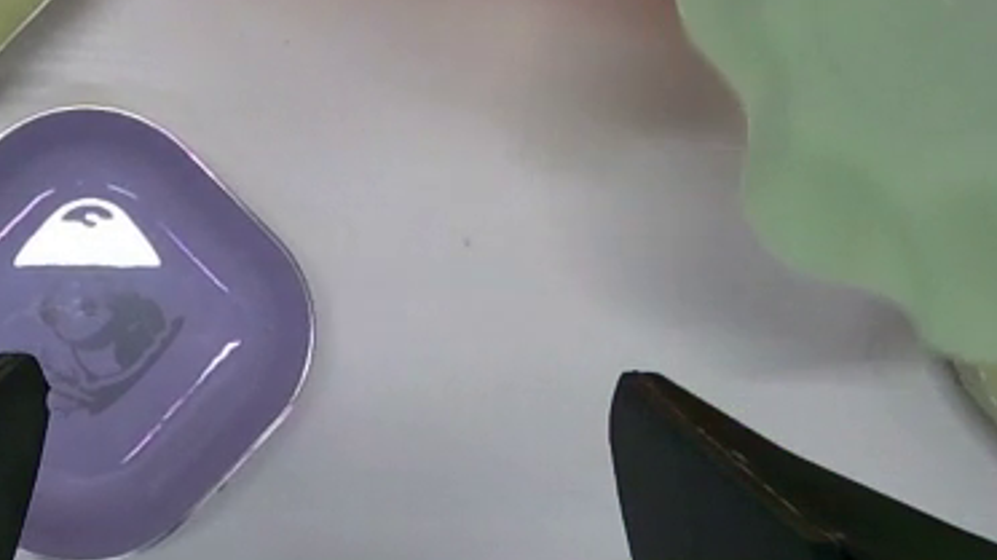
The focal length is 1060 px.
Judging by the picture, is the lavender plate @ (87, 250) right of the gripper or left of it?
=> left
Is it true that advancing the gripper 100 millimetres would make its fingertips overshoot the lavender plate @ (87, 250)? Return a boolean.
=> false
